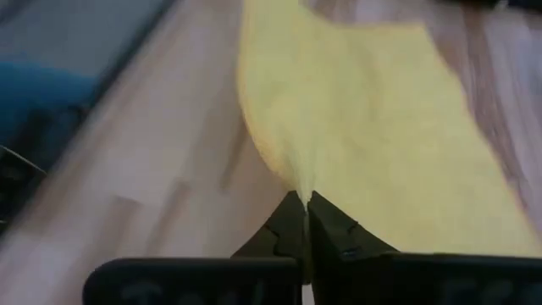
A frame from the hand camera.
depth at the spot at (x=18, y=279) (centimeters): 19
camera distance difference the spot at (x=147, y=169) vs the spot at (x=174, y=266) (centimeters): 21
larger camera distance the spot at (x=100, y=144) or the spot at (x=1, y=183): spot at (x=100, y=144)
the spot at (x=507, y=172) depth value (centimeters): 26
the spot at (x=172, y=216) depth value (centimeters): 22
